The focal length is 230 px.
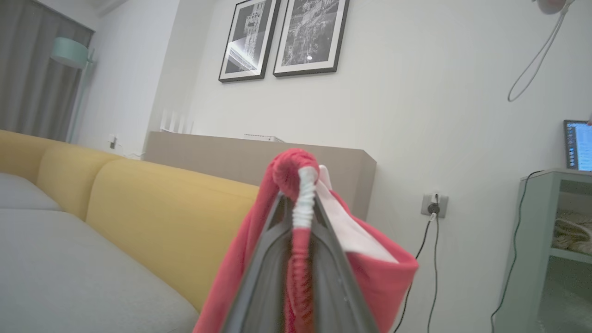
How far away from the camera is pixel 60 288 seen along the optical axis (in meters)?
0.50

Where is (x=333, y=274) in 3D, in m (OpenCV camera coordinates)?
(0.011, 0.028, 0.063)

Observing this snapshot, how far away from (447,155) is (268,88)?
1.08 m

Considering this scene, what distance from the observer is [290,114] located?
4.362 ft

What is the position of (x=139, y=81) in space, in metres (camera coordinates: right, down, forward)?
(-1.262, -0.769, 1.786)

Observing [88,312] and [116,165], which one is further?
[116,165]

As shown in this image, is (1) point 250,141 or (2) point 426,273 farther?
(1) point 250,141

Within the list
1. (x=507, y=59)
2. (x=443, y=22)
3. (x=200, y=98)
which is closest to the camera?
(x=507, y=59)

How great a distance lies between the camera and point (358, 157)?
0.83 meters

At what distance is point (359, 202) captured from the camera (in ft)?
2.88

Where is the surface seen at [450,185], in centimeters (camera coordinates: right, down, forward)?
(61.9, 3.7, 89.1)

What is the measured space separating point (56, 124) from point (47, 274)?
3.05 metres

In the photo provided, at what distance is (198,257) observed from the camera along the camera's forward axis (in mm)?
692

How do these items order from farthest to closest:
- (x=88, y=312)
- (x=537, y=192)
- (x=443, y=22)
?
(x=443, y=22) > (x=537, y=192) > (x=88, y=312)

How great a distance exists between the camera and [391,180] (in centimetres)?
100.5

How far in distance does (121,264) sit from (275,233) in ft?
2.83

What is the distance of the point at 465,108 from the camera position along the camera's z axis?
2.965ft

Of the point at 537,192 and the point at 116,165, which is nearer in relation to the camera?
the point at 537,192

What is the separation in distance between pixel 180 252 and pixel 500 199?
3.769 ft

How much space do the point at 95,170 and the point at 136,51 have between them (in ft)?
4.22

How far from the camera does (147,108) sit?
163.8 cm

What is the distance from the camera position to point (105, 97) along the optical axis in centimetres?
210.0

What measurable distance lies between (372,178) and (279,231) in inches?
38.43
